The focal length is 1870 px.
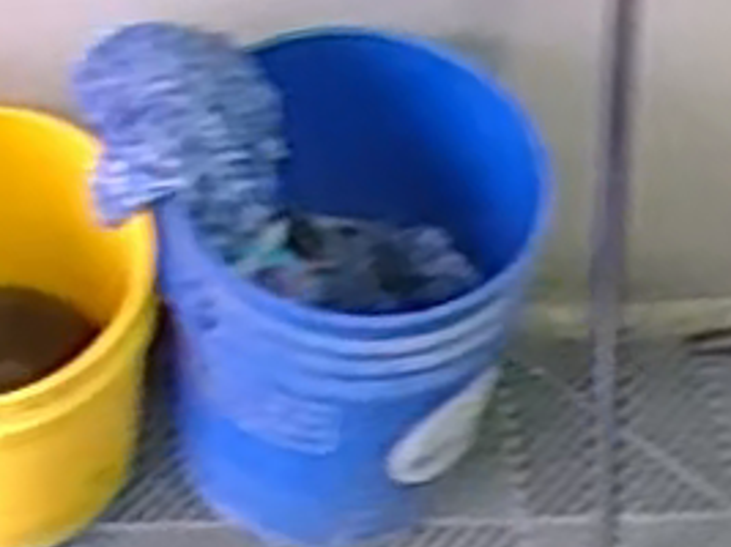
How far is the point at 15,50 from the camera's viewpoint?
66.25 inches

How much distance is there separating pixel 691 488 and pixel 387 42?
0.516 metres

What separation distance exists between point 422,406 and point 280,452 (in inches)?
6.32

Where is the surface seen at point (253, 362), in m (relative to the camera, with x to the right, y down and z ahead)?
(-0.090, 0.071, 1.497)

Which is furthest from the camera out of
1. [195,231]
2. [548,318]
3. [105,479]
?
[548,318]

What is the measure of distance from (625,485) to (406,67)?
0.459 meters

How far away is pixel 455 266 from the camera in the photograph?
1.701 metres

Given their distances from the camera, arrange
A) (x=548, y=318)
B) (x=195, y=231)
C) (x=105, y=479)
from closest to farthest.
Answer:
(x=195, y=231) < (x=105, y=479) < (x=548, y=318)

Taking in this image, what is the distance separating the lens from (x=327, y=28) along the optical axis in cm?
162.4

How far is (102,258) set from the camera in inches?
68.45

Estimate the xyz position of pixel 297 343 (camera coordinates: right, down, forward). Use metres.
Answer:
(-0.054, 0.055, 1.475)

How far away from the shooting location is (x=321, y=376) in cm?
148.5

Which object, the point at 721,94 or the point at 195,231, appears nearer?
the point at 195,231

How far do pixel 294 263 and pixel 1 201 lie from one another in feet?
0.915

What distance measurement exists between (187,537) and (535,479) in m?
0.326

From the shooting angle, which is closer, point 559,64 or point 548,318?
point 559,64

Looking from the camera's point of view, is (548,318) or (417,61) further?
(548,318)

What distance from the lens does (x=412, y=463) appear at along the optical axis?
160.2 cm

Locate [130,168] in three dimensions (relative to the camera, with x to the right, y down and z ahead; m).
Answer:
(-0.188, -0.084, 1.488)

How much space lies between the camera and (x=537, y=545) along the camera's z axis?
172.7 cm

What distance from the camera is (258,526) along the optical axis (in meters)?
1.707

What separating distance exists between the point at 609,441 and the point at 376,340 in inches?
16.89

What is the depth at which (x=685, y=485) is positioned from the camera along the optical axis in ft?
5.815
